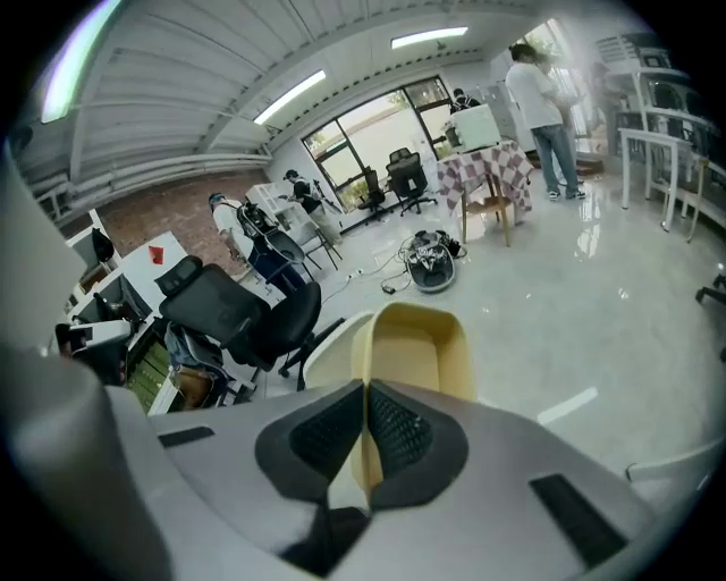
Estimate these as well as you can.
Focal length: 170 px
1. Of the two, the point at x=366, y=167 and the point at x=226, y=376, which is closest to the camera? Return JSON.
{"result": "point at x=226, y=376"}
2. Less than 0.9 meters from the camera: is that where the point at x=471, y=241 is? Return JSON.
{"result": false}
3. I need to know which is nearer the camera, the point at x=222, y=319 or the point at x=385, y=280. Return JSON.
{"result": "point at x=222, y=319"}
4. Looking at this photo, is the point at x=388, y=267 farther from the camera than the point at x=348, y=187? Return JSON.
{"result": false}
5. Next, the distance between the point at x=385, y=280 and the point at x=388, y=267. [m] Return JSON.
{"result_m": 0.23}
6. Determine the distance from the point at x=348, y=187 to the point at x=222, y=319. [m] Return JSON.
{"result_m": 4.21}
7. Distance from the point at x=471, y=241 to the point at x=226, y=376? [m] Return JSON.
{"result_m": 2.08}
